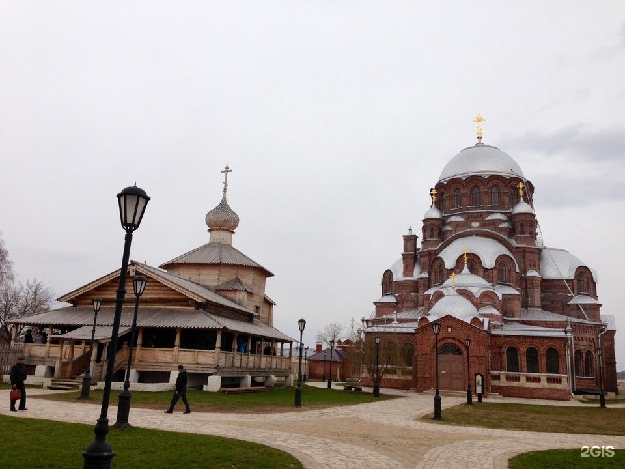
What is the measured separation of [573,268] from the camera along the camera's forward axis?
4328 cm

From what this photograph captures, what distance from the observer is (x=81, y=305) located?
27.0 meters

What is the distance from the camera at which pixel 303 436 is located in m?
11.7

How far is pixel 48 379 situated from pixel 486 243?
110ft

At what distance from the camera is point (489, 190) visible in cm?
4681

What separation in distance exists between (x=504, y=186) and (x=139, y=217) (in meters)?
44.6

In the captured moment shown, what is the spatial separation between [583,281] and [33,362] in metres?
41.6

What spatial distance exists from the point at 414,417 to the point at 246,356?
36.9 feet

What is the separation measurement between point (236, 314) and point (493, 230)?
1025 inches

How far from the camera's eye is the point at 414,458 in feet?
32.2

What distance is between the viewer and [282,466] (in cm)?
828

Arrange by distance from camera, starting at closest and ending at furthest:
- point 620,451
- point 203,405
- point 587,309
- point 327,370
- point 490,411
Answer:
1. point 620,451
2. point 203,405
3. point 490,411
4. point 587,309
5. point 327,370

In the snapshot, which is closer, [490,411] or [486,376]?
[490,411]

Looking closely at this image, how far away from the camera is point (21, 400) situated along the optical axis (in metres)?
13.3

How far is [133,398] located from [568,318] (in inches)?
1298

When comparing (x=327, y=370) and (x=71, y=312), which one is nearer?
(x=71, y=312)

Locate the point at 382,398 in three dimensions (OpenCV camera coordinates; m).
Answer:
(3.69, 8.63, 26.53)

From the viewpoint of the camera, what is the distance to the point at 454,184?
158 ft

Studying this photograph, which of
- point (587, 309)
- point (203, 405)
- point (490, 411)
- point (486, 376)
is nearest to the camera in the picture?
point (203, 405)

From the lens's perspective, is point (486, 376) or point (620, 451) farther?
point (486, 376)

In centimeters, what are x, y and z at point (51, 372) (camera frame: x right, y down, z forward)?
(-1232, 649, 2373)

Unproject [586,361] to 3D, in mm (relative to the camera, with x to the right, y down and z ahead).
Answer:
(20777, 9610, 38219)

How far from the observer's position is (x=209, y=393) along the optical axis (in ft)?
71.6
